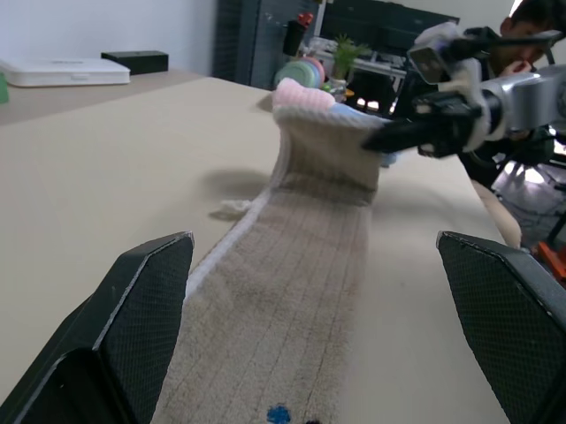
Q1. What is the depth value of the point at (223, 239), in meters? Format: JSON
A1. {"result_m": 0.275}

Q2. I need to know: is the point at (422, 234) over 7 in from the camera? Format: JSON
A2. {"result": true}

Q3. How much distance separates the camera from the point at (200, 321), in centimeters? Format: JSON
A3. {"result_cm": 20.1}

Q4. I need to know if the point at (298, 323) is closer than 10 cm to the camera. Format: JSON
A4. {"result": false}

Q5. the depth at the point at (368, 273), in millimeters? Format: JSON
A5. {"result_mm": 276}

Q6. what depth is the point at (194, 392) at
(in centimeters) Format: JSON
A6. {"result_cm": 16.4}

